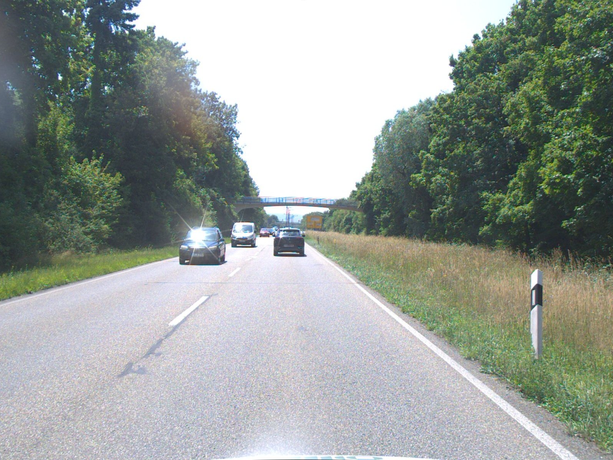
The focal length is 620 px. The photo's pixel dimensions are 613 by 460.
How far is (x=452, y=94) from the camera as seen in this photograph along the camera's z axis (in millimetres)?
45159

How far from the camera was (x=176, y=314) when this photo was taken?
10996mm

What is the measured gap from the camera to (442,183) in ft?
152

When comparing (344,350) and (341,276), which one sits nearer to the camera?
(344,350)

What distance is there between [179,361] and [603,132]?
75.9 ft

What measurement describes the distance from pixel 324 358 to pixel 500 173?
37.2 meters

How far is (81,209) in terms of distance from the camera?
105ft

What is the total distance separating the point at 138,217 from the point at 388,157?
3283cm

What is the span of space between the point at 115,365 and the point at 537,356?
14.6 feet

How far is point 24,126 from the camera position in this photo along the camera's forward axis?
32032 millimetres

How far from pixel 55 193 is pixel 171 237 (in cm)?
2260

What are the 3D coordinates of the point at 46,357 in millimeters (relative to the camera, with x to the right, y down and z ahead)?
(-3056, 1427, 7238)

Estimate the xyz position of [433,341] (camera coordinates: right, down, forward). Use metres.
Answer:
(1.77, 1.47, 8.60)

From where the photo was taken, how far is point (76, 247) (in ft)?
94.6

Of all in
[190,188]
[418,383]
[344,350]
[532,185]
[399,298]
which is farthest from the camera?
[190,188]

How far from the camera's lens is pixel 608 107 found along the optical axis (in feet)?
72.7

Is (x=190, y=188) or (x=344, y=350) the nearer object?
(x=344, y=350)

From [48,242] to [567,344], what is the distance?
2405cm

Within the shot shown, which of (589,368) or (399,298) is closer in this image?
(589,368)

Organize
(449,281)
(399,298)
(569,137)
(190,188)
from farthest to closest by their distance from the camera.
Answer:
(190,188) → (569,137) → (449,281) → (399,298)

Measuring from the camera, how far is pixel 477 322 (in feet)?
34.1

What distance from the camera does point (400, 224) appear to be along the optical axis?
259ft

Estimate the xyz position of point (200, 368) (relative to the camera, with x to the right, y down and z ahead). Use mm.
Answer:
(-1161, 1442, 6759)
